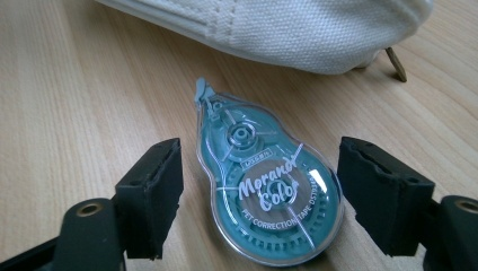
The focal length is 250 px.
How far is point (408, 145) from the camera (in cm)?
11.8
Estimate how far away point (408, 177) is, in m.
0.064
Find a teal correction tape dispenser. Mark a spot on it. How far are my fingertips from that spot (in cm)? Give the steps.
Where the fingertips would meet: at (257, 154), depth ≈ 11.2 cm
Teal correction tape dispenser: at (277, 200), depth ≈ 9.7 cm
Forward = object depth − fingertip depth = 9.7 − 11.2 = -1.5 cm
Right of the fingertips ≈ 0.7 cm
Down from the fingertips ≈ 1.7 cm
Straight-line distance = √(forward² + right² + down²) = √((-1.5)² + 0.7² + 1.7²) = 2.4 cm
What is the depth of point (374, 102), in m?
0.131
